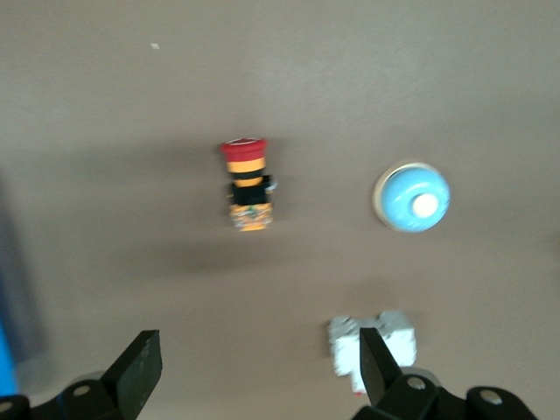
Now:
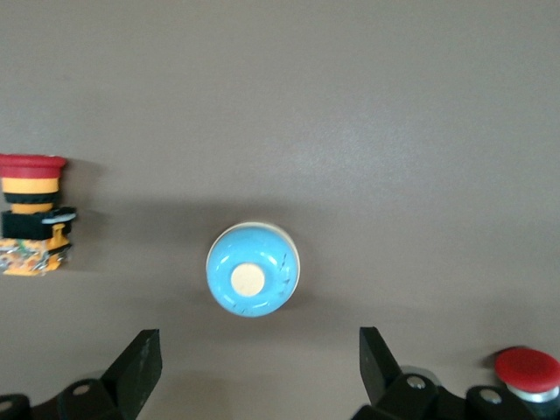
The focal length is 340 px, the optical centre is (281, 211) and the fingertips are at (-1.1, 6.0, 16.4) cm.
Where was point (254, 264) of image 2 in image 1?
[427, 193]
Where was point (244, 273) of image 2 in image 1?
[422, 201]
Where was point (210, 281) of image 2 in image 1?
[389, 212]
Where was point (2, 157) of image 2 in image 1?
[229, 148]
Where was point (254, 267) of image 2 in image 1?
[428, 195]
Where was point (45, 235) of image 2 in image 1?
[268, 200]
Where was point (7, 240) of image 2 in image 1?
[242, 207]
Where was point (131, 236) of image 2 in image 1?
[315, 189]
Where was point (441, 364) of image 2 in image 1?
[543, 241]
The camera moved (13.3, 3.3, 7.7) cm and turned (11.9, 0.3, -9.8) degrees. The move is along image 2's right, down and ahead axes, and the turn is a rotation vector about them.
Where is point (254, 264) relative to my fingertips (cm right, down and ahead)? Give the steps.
In image 1: (427, 193)
Lens distortion: small
Corrected for the turn = (427, 193) rotated by (-11.9, -0.3, 9.8) degrees = (422, 289)
Parallax in x = 422 - 254 = 168 px
Pixels from centre = 422 - 281 = 141 px
Depth = (focal length × move right - pixels from centre × move ahead) / parallax = (340 × 13.3 - 141 × 7.7) / 168 = (4522 - 1085.7) / 168 = 3436.3 / 168 = 20.5 cm
Right of the camera = (x - centre x) × depth / focal length = (254 - 281) × 20.5 / 340 = -1.6 cm
Down from the camera = (y - centre y) × depth / focal length = (264 - 211) × 20.5 / 340 = 3.2 cm
From the fingertips = (right, down, depth) - fingertips = (-1.6, 3.2, 20.5) - (-1.1, 6.0, 16.4) = (-0.5, -2.8, 4.1) cm
Would the fingertips close on that exact spot? no
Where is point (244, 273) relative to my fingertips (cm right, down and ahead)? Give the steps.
In image 1: (422, 201)
Lens distortion: small
Corrected for the turn = (422, 201) rotated by (-11.9, -0.3, 9.8) degrees = (417, 297)
Parallax in x = 417 - 244 = 173 px
Pixels from centre = 417 - 281 = 136 px
Depth = (focal length × move right - pixels from centre × move ahead) / parallax = (340 × 13.3 - 136 × 7.7) / 173 = (4522 - 1047.2) / 173 = 3474.8 / 173 = 20.1 cm
Right of the camera = (x - centre x) × depth / focal length = (244 - 281) × 20.1 / 340 = -2.2 cm
Down from the camera = (y - centre y) × depth / focal length = (273 - 211) × 20.1 / 340 = 3.7 cm
From the fingertips = (right, down, depth) - fingertips = (-2.2, 3.7, 20.1) - (-1.1, 6.0, 16.4) = (-1.1, -2.3, 3.7) cm
Would the fingertips close on that exact spot? no
